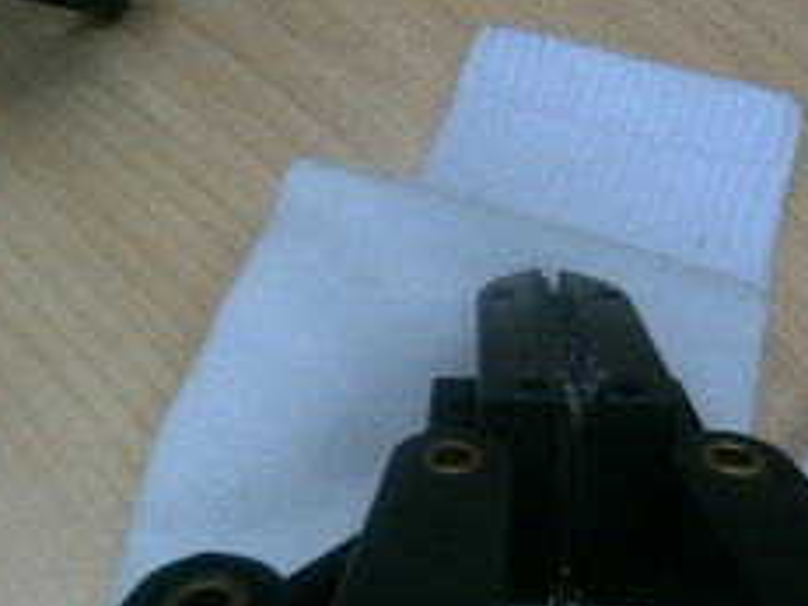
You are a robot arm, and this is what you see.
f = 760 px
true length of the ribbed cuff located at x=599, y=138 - 7.2 centimeters
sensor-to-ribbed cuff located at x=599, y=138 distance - 16.4 centimeters
